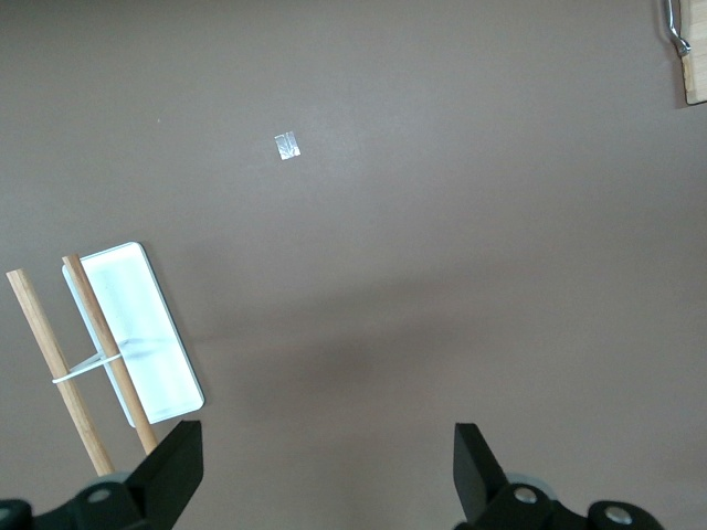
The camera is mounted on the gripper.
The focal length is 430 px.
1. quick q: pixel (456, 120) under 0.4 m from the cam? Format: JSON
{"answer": false}
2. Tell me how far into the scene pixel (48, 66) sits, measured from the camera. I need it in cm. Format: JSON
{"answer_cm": 51.4}
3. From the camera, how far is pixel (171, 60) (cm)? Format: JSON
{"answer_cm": 51.6}
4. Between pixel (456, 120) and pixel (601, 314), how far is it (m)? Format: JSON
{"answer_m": 0.330}
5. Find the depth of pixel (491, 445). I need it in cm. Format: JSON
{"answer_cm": 61.3}
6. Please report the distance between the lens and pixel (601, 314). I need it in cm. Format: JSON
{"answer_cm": 58.6}
